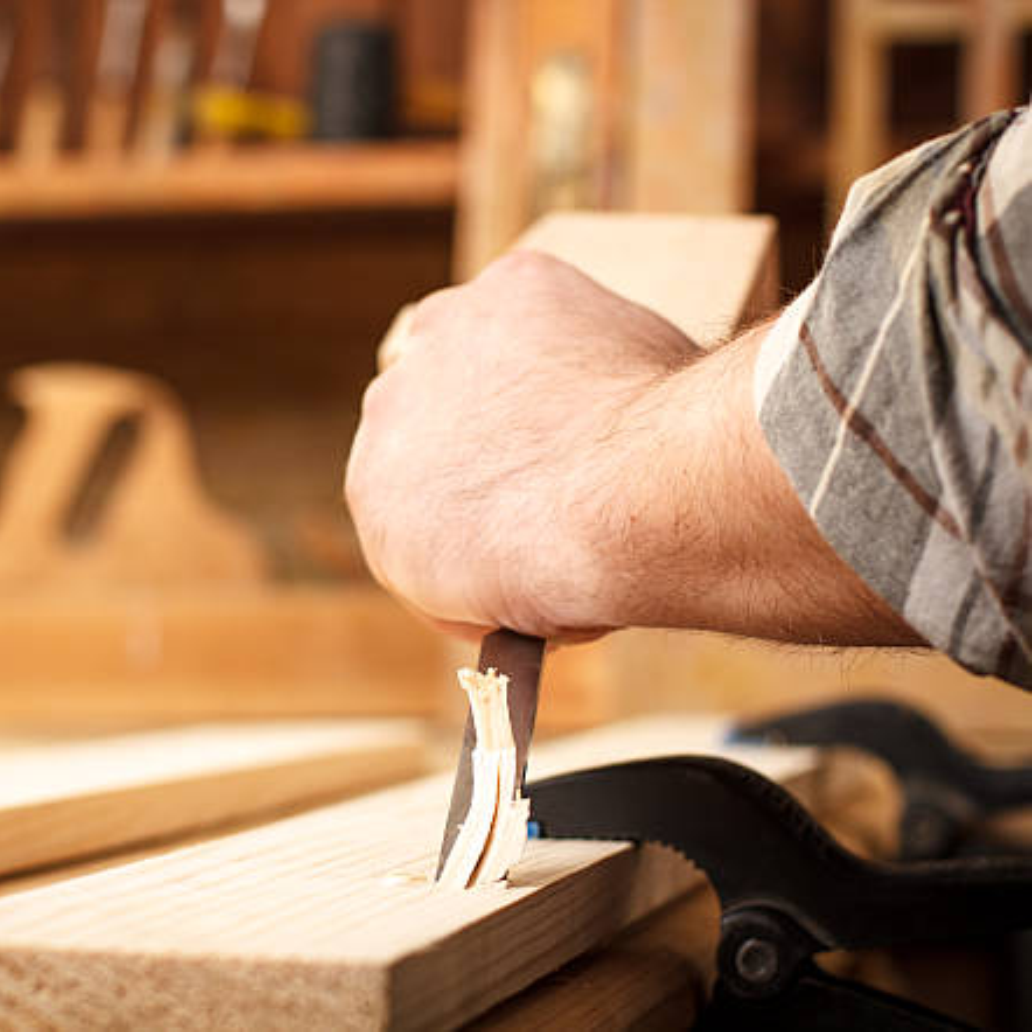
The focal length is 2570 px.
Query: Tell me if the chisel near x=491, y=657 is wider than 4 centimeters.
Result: Nope.
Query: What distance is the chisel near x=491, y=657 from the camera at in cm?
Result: 88.8 centimeters.
